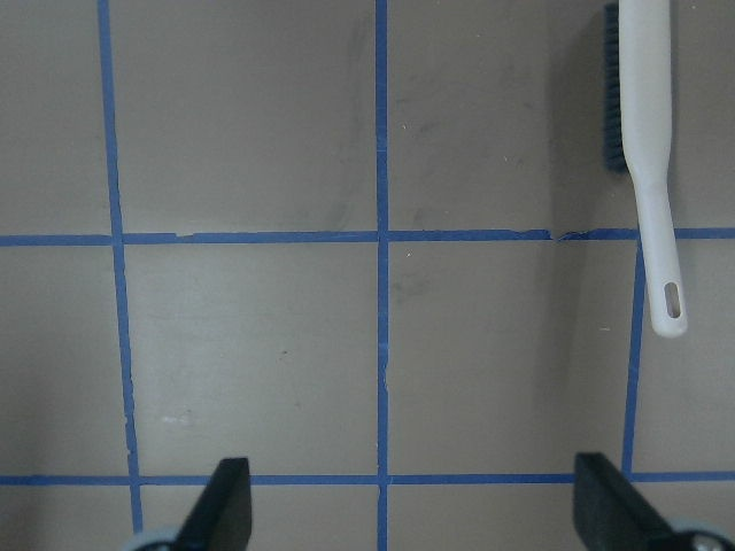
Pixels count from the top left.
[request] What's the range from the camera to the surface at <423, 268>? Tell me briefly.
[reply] It's about 0.493 m away.
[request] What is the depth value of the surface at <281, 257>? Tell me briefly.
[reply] Roughly 0.493 m.
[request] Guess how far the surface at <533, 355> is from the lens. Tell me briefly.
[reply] Looks like 0.505 m.
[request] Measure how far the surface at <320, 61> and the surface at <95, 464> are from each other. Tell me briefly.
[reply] Just about 0.444 m.
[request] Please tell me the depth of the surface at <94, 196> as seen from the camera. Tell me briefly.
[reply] Roughly 0.485 m.
